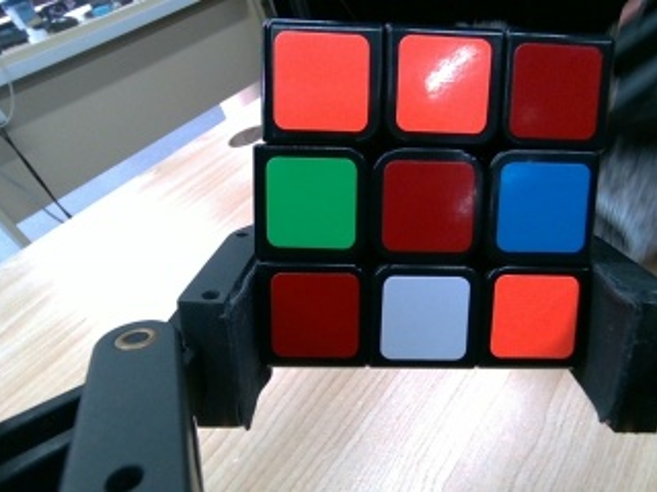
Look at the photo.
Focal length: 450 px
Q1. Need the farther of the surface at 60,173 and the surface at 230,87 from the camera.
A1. the surface at 230,87

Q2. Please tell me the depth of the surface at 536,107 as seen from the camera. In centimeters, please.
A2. around 7 centimetres

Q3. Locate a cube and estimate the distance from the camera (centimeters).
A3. 428,193, 8 centimetres

